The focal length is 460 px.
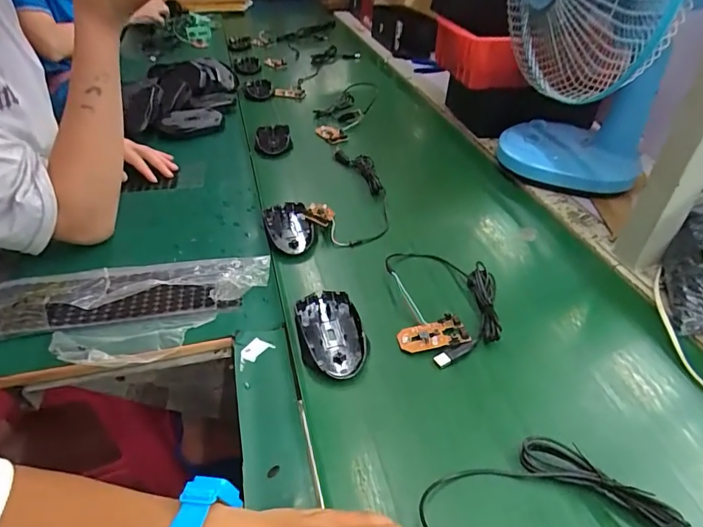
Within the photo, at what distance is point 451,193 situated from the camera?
822 mm

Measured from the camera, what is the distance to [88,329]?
1.508ft

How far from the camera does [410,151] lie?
102.1cm

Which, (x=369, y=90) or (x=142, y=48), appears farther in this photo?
(x=142, y=48)

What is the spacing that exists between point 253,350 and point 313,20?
1653mm

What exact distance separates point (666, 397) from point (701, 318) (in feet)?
0.376

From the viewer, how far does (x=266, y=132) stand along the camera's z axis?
0.869 m

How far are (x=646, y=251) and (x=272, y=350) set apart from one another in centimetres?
44.2

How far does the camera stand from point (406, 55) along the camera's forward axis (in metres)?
1.349

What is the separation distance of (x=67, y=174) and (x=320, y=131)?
47.6cm

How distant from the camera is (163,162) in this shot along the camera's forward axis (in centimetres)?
72.2

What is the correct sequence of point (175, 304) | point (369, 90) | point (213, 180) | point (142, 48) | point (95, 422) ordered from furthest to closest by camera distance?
point (142, 48)
point (369, 90)
point (95, 422)
point (213, 180)
point (175, 304)

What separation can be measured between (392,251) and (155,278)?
28.0 centimetres

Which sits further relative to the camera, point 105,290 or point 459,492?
point 105,290

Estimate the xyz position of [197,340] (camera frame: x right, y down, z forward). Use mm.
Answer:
(-154, 77, 459)

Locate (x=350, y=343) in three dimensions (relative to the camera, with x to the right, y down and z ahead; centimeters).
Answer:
(-0.1, 8.0, 45.7)

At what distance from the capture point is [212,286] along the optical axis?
1.634 feet

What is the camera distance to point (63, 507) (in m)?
0.310

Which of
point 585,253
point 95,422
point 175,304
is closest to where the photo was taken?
point 175,304

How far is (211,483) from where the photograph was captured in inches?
11.69

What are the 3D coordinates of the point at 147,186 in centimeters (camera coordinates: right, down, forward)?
(-30.7, -11.6, 68.9)

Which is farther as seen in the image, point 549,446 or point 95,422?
point 95,422

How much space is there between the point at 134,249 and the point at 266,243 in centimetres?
17.2
